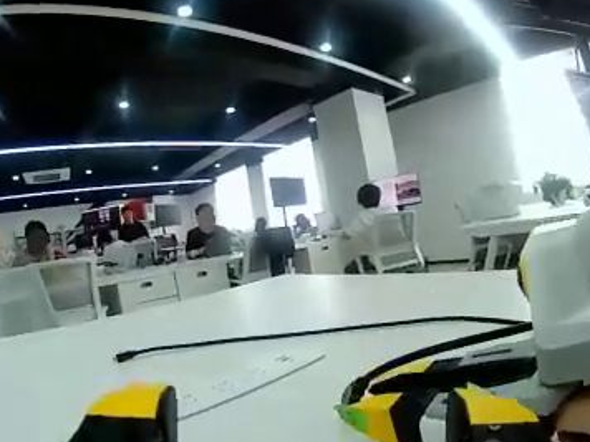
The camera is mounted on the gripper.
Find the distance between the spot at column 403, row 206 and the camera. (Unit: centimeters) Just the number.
399.6
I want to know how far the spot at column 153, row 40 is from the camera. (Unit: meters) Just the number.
2.807
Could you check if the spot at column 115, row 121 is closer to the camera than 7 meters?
yep
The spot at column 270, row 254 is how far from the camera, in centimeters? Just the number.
242.4
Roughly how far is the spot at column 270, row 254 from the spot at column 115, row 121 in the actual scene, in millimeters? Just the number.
3432
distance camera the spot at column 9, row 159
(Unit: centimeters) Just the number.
402.0
